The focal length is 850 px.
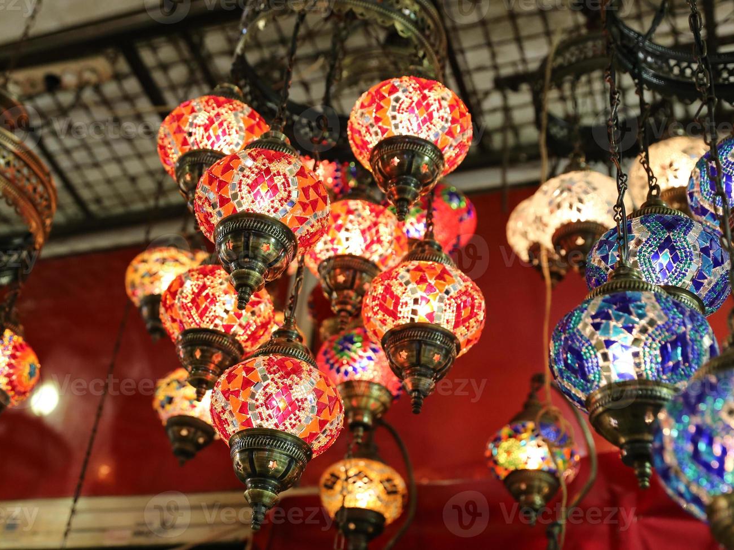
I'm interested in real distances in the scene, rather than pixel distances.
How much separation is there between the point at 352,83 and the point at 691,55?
1.67 metres

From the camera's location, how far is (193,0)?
453 cm

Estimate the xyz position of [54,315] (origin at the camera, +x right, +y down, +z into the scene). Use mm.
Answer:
(-2066, 266, 5578)

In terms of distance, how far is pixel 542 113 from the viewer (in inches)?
146

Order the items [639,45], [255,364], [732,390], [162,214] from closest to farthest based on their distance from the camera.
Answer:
[732,390]
[255,364]
[639,45]
[162,214]

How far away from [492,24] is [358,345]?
2.51 m

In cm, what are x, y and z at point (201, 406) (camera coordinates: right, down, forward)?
(-60, 48, 308)

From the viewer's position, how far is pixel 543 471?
3.19 meters

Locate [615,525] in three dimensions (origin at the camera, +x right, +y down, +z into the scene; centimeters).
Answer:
(104, 105, 356)

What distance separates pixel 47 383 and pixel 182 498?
1.36 meters

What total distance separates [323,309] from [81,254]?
6.99 feet

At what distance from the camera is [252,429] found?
2049 mm

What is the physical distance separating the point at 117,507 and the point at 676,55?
11.8ft

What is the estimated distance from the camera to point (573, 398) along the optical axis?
1.70 meters

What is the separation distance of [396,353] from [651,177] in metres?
0.80

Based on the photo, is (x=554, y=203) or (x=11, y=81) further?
(x=11, y=81)

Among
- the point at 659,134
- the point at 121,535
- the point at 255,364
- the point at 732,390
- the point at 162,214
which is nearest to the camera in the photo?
the point at 732,390

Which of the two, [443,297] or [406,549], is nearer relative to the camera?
[443,297]

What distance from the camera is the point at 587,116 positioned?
5.08m

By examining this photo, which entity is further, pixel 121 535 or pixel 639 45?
pixel 121 535

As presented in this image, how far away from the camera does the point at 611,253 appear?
1991 millimetres

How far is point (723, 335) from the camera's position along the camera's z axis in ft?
12.9

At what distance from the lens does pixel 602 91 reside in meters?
4.83
